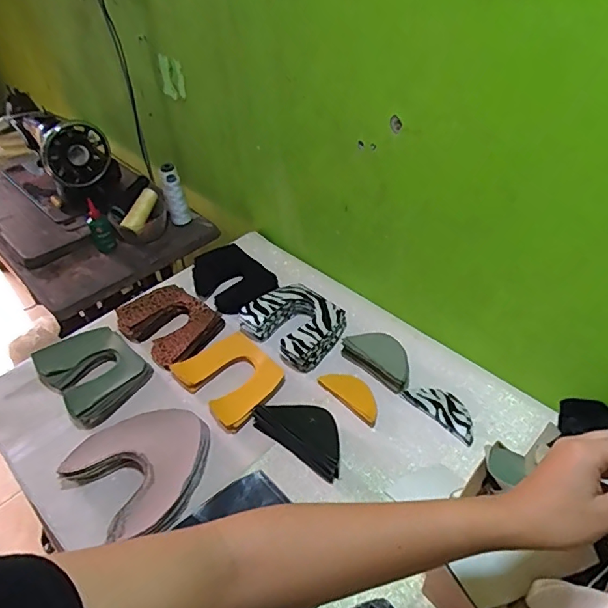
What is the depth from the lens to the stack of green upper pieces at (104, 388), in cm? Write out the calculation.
Edge pixels: (43, 348), (102, 422)
Actual span across the line of sight: about 15.2 cm
Span in pixels = sqrt((102 - 43)^2 + (422 - 348)^2) = 95 px
Focal length: about 490 px
Distance from the camera = focal length * actual span / span in pixels = 490 * 15.2 / 95 = 78.4 cm
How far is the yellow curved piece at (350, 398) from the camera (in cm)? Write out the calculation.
Edge pixels: (318, 377), (375, 424)
Actual span across the line of sight: about 10.9 cm
Span in pixels = sqrt((375 - 318)^2 + (424 - 377)^2) = 74 px
Distance from the camera = focal length * actual span / span in pixels = 490 * 10.9 / 74 = 72.2 cm
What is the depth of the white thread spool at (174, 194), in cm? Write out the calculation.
Edge pixels: (163, 163), (184, 225)
Actual span across the line of sight: about 14.7 cm
Span in pixels = sqrt((184 - 163)^2 + (225 - 163)^2) = 65 px
Distance from the camera = focal length * actual span / span in pixels = 490 * 14.7 / 65 = 110.8 cm
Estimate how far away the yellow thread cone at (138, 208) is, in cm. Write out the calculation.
Edge pixels: (155, 191), (128, 230)
Actual span across the line of sight: about 10.3 cm
Span in pixels = sqrt((155 - 128)^2 + (230 - 191)^2) = 47 px
Distance from the camera = focal length * actual span / span in pixels = 490 * 10.3 / 47 = 107.4 cm
